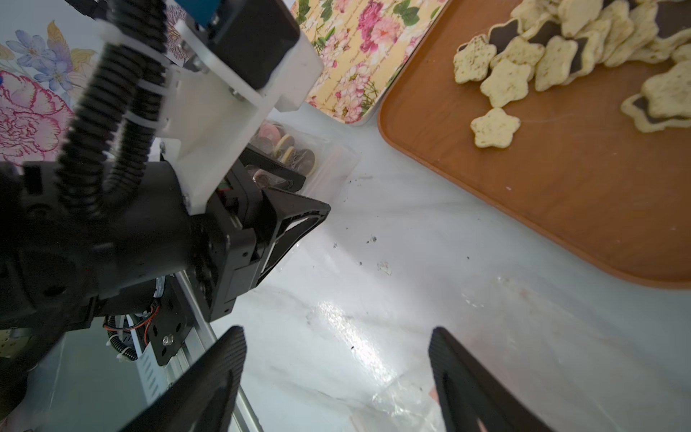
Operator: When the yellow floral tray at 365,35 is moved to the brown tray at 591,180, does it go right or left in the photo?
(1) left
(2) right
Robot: 2
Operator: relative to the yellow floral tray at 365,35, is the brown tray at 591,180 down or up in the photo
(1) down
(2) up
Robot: 1
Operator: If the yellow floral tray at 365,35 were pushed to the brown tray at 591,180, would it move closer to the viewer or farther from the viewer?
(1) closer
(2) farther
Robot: 1
